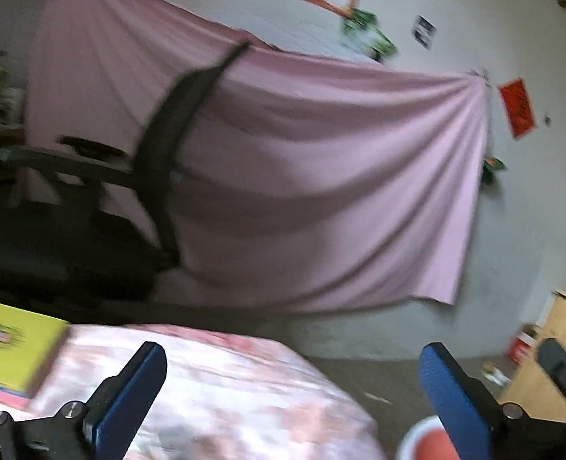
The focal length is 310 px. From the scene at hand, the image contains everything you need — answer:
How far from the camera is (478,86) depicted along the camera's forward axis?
3.783 ft

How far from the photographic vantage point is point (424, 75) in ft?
3.53

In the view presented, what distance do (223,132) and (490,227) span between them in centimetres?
142.7

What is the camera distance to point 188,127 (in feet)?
1.68

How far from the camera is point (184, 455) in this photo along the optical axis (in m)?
0.19

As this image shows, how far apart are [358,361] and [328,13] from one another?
5.102 ft

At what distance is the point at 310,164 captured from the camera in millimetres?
1035

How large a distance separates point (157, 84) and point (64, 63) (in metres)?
0.35

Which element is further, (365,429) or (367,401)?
(367,401)

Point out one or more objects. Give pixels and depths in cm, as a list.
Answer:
- floral tablecloth (278, 399): 28.2 cm

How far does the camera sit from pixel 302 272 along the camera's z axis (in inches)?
43.79

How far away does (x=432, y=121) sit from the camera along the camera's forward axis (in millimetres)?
1130

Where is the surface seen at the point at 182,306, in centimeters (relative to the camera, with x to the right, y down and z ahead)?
(-36.6, 27.2, 104.0)

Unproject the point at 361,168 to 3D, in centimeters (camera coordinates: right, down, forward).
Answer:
(28.6, -22.8, 108.1)

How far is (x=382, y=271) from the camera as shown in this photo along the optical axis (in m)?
1.20

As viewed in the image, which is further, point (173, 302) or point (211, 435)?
point (173, 302)

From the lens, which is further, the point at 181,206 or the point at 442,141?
the point at 442,141

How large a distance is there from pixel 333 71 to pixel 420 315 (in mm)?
1194
